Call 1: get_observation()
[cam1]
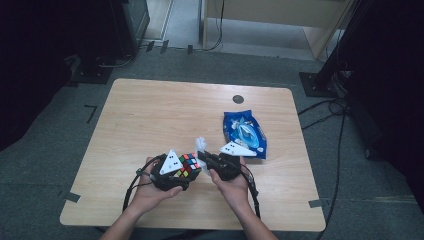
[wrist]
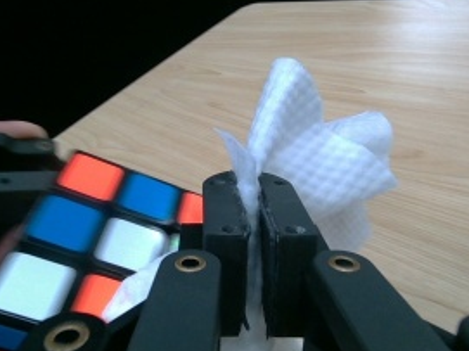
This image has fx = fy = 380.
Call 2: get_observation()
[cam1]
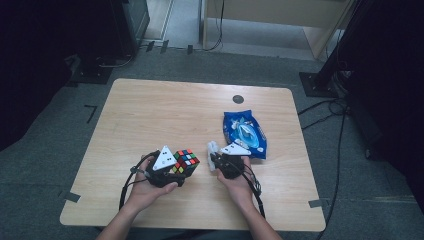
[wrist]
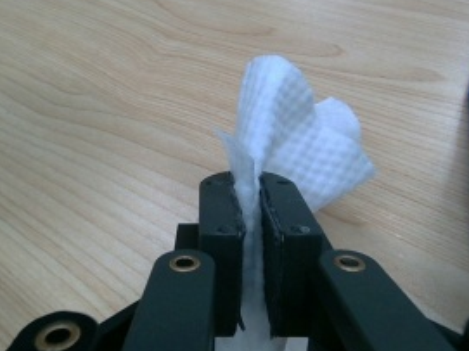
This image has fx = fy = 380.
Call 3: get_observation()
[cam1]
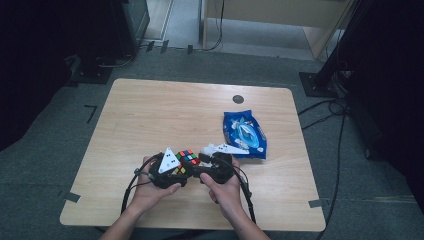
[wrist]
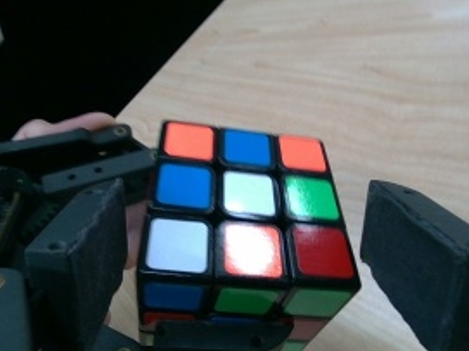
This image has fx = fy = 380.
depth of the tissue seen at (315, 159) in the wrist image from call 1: 11.9 centimetres
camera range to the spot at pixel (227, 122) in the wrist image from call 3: 33.8 centimetres
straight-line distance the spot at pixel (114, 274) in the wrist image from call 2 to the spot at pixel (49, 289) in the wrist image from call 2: 2.6 centimetres
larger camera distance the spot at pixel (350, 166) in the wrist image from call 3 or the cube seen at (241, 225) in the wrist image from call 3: the spot at pixel (350, 166) in the wrist image from call 3
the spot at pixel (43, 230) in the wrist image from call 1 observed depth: 11.1 centimetres
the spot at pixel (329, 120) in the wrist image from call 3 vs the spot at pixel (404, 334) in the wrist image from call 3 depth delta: 10.7 centimetres
